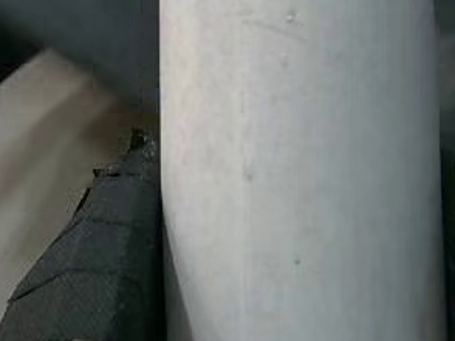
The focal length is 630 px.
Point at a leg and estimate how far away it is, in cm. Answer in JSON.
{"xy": [287, 106], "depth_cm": 7.3}
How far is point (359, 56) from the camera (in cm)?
7.4
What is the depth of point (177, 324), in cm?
7.6
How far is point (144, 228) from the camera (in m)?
0.08
